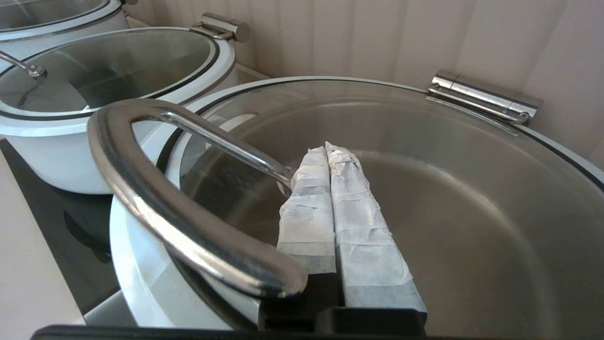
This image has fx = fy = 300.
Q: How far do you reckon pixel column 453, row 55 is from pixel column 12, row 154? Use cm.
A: roughly 65.6 centimetres
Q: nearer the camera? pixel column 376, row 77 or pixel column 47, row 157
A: pixel column 47, row 157
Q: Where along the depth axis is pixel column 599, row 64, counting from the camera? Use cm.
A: roughly 26.5 centimetres
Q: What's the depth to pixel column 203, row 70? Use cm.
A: roughly 41.3 centimetres
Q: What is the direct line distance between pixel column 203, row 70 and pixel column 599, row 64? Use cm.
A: roughly 43.1 centimetres
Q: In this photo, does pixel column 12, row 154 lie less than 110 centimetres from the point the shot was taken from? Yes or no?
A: yes
